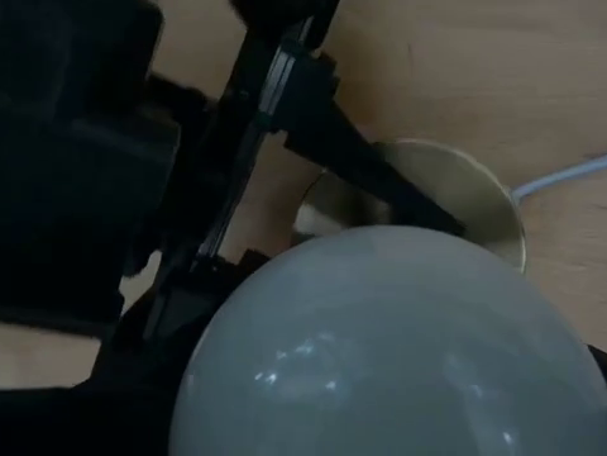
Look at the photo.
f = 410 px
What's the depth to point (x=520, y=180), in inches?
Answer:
About 6.1 in
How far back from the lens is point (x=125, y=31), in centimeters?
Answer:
About 6.4 cm
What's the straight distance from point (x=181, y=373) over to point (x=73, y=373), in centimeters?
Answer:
About 21.4 cm
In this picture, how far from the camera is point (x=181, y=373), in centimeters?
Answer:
About 6.4 cm
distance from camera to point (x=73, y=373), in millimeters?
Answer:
About 236 mm
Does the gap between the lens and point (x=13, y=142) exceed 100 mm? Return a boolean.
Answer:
False
